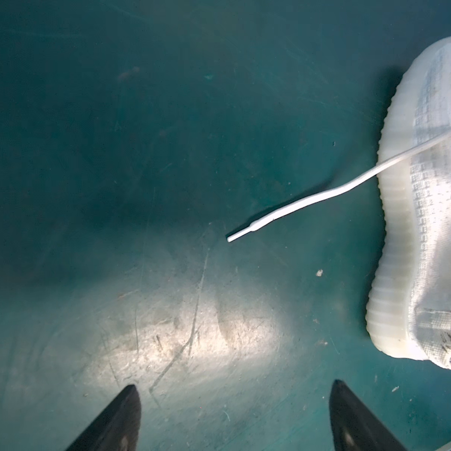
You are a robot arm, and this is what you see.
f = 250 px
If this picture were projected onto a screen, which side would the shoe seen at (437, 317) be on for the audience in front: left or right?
right
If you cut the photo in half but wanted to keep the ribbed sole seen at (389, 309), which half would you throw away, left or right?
left
